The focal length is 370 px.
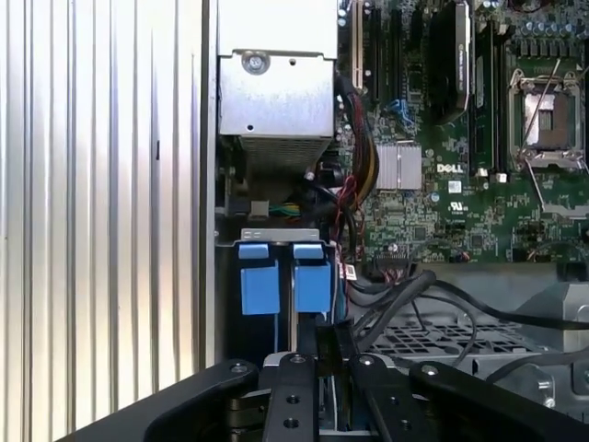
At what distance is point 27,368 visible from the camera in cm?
33.7

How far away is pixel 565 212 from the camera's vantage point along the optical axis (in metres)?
0.330

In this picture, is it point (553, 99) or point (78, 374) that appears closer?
point (78, 374)

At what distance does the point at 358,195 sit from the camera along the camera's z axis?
28.9 centimetres

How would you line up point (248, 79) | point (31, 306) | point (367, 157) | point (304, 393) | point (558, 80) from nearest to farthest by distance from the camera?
point (304, 393), point (248, 79), point (367, 157), point (31, 306), point (558, 80)

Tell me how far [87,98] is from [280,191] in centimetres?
20.7

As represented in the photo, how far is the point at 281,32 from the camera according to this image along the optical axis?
0.197 m

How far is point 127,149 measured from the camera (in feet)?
1.152

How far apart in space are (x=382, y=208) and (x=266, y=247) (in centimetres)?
17.9

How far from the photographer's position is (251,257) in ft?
0.657

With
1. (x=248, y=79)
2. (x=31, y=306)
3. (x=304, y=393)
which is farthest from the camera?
(x=31, y=306)

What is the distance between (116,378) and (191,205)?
0.180 m

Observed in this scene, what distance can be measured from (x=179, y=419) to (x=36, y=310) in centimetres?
33.1

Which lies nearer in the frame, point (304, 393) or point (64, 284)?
point (304, 393)

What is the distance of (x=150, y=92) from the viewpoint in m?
0.355

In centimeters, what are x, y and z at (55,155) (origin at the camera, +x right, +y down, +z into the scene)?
(-22.6, -6.7, 34.2)

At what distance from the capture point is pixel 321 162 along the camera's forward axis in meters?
0.337

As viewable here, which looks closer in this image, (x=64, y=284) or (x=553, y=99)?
(x=64, y=284)

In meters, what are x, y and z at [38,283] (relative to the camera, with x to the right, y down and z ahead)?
(-0.240, 0.054, 0.338)

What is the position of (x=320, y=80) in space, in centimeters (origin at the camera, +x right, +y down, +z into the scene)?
(1.5, -8.0, 20.0)

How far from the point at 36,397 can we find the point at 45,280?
10.9 centimetres

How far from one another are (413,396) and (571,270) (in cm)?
37.2

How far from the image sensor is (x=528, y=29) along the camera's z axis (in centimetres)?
35.8
